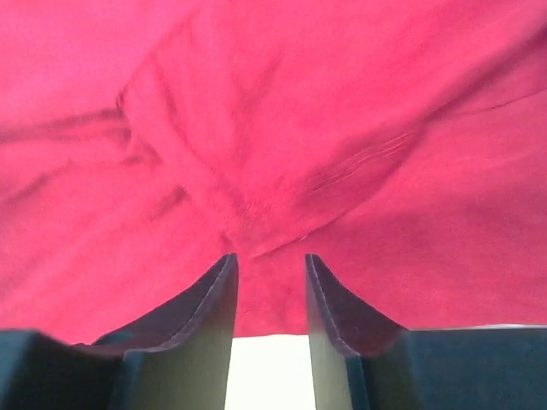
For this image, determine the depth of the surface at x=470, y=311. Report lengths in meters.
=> ~0.187 m
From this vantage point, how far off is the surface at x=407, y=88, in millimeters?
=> ~177 mm
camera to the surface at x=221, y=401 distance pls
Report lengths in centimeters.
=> ~10.2 cm
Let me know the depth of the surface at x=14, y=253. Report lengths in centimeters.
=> ~26.4 cm
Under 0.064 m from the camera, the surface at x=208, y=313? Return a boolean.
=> false
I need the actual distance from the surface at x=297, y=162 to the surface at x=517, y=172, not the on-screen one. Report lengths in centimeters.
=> ~10.3 cm
